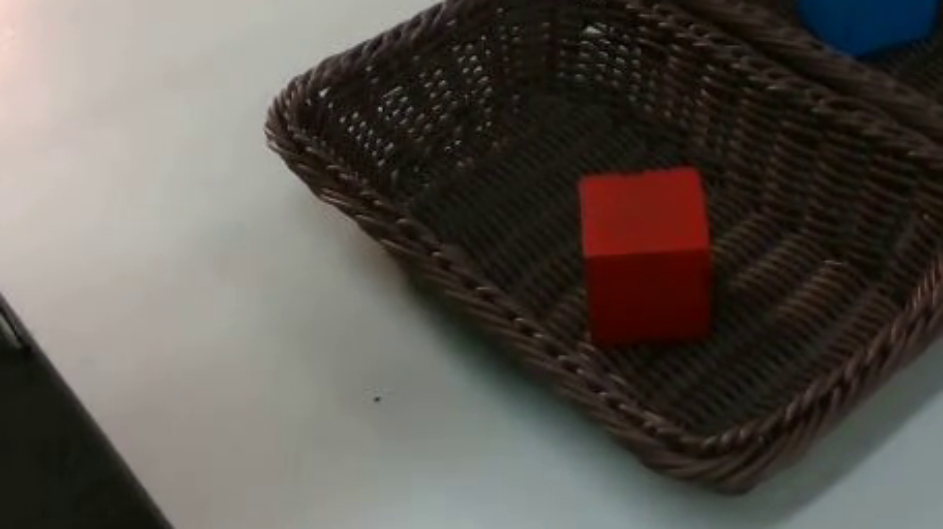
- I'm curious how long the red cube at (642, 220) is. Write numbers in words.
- Seven centimetres.
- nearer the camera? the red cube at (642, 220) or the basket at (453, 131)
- The red cube.
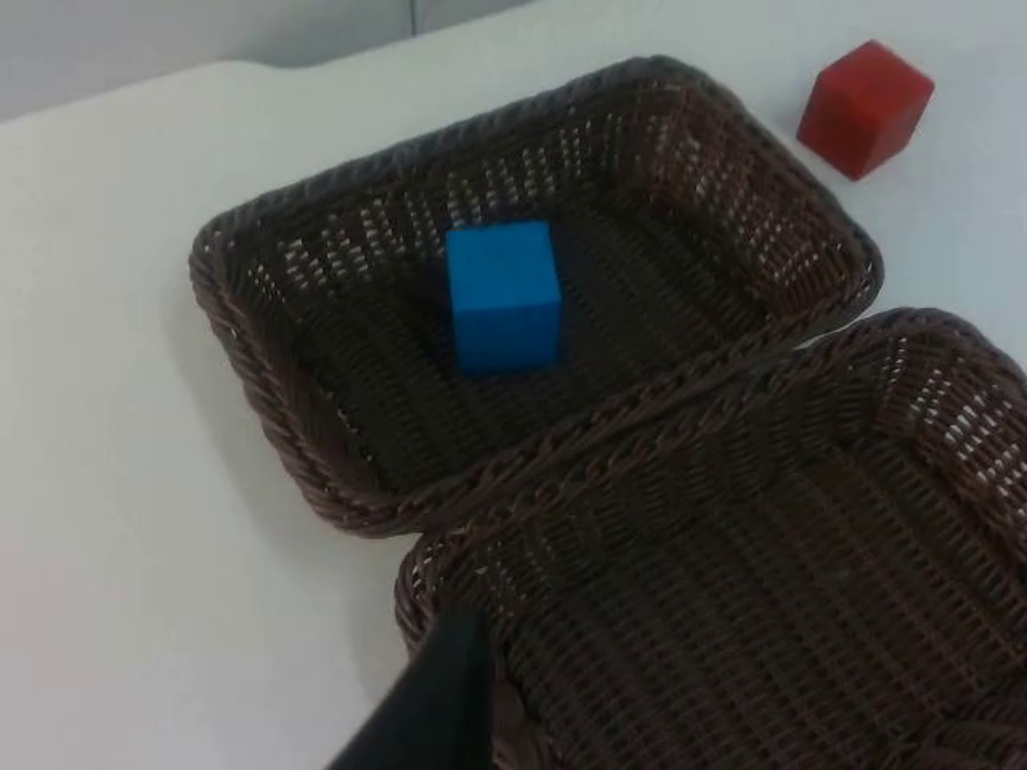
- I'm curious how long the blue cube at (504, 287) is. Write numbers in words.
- Seven centimetres.
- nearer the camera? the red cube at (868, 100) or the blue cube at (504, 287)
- The blue cube.
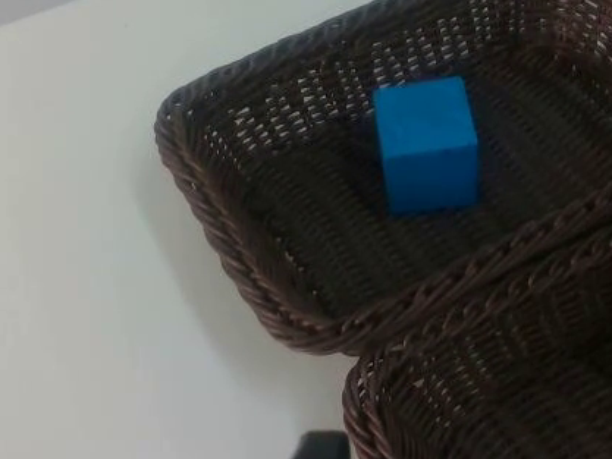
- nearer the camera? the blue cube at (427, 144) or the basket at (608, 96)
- The blue cube.
